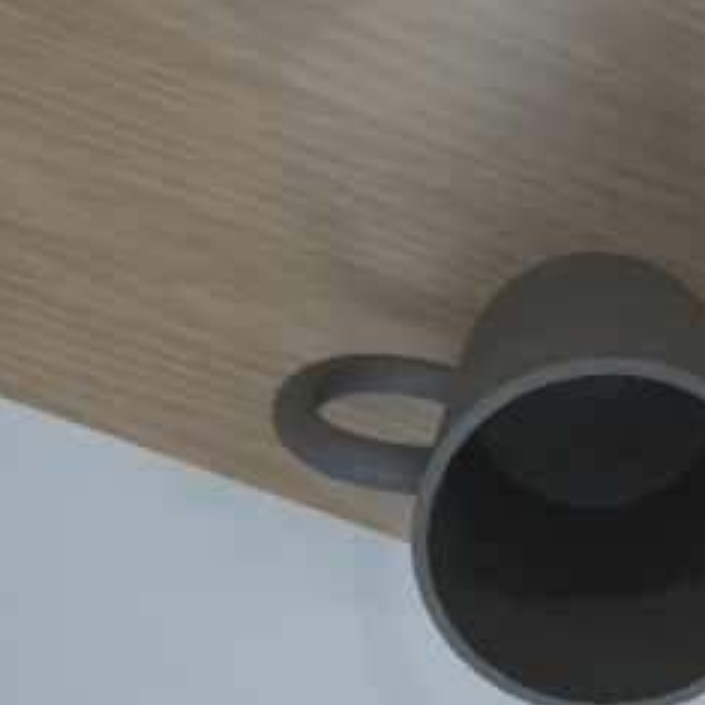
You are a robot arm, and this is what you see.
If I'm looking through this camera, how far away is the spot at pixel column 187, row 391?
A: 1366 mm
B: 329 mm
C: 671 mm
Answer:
B
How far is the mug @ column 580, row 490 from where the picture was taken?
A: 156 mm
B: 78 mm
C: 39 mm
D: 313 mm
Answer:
D
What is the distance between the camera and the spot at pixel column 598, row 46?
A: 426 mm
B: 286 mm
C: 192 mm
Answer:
B
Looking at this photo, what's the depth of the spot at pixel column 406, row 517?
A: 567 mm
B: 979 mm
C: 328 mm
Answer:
C
